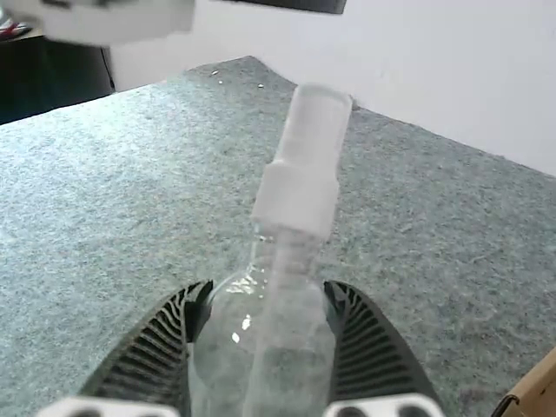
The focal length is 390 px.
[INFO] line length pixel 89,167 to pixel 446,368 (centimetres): 34.6
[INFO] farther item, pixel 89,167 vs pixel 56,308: pixel 89,167
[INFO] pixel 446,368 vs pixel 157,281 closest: pixel 446,368
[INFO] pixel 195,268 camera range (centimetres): 28.3
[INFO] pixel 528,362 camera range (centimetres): 22.7
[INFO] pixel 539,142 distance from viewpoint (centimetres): 37.8
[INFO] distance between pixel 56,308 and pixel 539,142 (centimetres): 43.4
